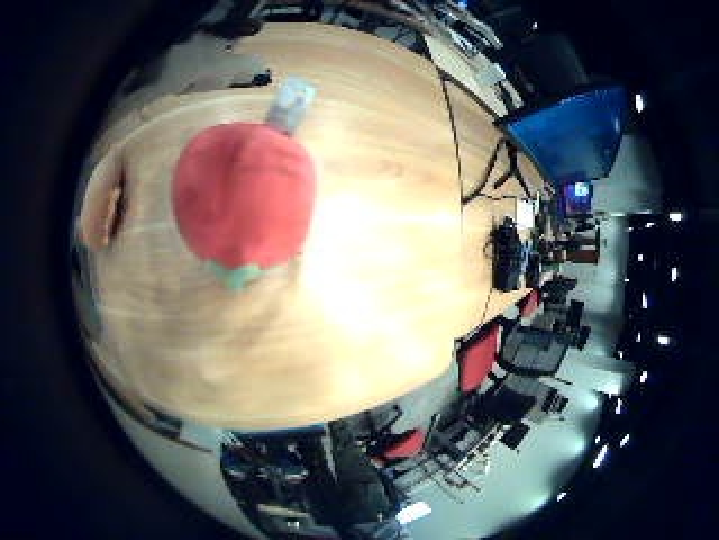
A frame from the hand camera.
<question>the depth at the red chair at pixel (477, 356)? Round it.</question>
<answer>about 0.86 m</answer>
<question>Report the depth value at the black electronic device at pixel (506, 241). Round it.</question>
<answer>about 0.38 m</answer>
